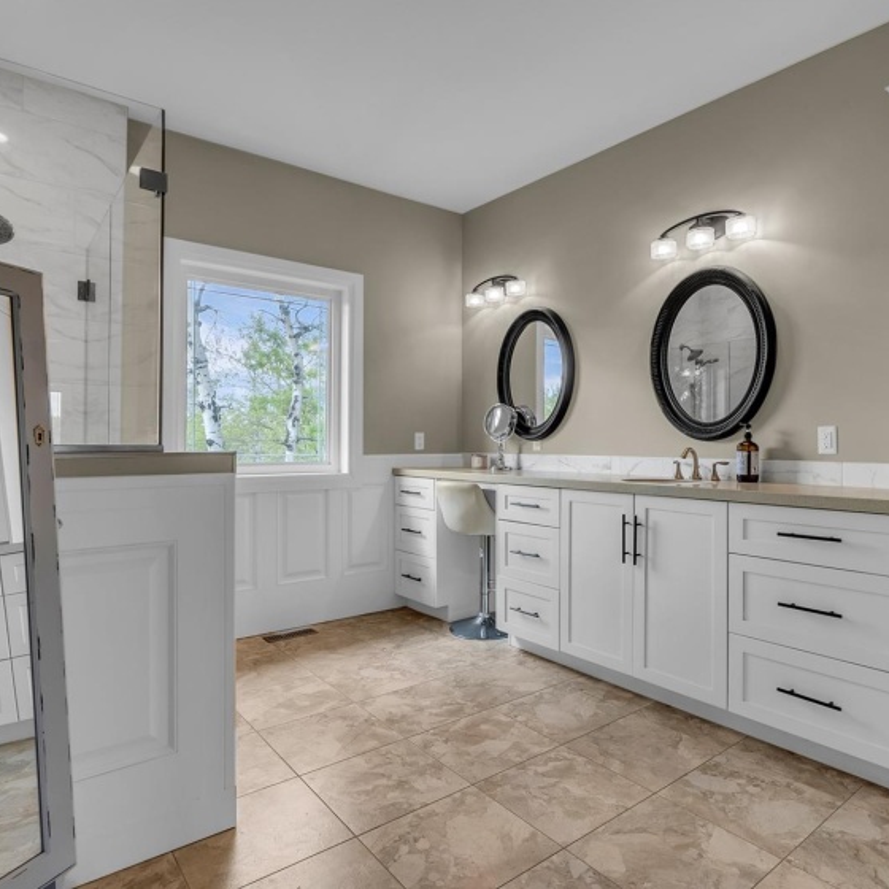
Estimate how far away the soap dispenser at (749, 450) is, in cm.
274.4
